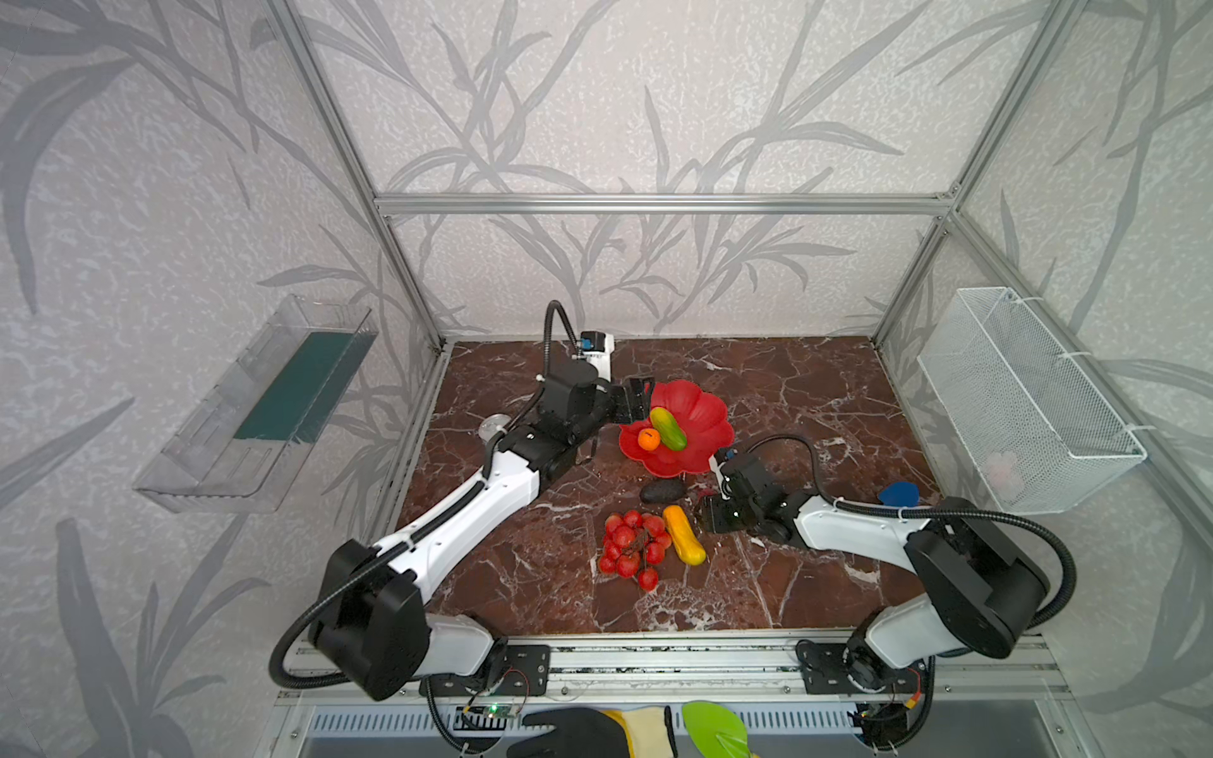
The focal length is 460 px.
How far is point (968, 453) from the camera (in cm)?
79.6
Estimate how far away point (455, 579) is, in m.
0.852
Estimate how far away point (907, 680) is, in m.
0.743
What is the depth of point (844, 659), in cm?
75.6
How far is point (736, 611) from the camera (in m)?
0.818
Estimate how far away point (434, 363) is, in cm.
124.7
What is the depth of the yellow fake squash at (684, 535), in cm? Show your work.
Edge pixels: (669, 505), (699, 565)
True span ≈ 12.2 cm
Span in the image = sqrt((699 - 669)^2 + (565 - 505)^2) = 67 px
Depth = focal length * true span / span in the image = 460 * 12.2 / 67 = 83.8 cm
